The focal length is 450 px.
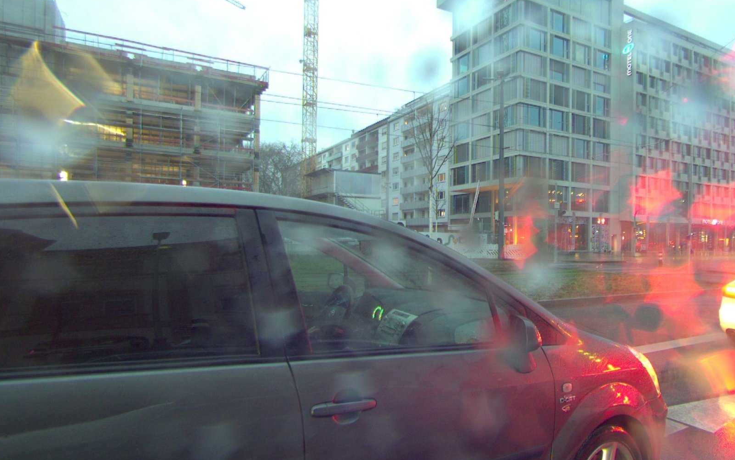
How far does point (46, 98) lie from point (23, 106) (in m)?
1.61

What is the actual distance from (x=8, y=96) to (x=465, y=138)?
162ft

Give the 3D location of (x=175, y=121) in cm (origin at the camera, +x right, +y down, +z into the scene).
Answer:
(-1900, -1036, 4630)

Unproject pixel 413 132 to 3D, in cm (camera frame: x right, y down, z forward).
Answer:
(121, -243, 1171)

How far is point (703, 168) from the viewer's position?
69.5m

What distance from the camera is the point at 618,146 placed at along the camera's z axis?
62.0 m

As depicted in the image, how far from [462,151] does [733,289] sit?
6044 centimetres

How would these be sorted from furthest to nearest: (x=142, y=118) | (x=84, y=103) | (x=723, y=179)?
(x=723, y=179), (x=142, y=118), (x=84, y=103)

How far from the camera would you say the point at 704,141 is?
69233mm

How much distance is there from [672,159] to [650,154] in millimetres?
5958

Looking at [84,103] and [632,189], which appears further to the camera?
[632,189]

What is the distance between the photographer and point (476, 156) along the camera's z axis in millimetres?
60540

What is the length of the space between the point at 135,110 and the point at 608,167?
2281 inches

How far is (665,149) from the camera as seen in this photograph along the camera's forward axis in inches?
2538

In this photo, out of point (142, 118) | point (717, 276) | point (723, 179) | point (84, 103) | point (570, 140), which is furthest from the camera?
point (723, 179)

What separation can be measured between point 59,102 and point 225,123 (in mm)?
13243

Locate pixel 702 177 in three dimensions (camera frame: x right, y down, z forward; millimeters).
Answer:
(53832, -8173, 69441)

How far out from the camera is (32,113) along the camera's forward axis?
3729cm

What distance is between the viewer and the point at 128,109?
132 ft

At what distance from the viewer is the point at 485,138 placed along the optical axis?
59.3 m

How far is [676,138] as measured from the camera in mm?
66110

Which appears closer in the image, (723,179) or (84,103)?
(84,103)

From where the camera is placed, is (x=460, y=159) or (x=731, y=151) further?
(x=731, y=151)
